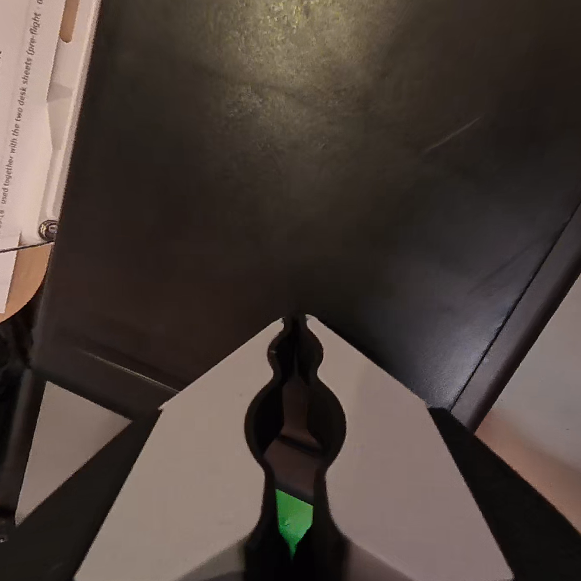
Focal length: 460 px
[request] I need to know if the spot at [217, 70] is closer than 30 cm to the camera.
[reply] Yep.
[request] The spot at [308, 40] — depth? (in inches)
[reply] 5.5 in.
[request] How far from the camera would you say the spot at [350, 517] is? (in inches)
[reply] 2.7 in.
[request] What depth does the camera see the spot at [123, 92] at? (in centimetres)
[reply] 15.1 cm.
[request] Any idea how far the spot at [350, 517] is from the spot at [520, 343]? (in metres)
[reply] 0.099 m.
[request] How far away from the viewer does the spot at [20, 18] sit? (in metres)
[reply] 0.223 m.
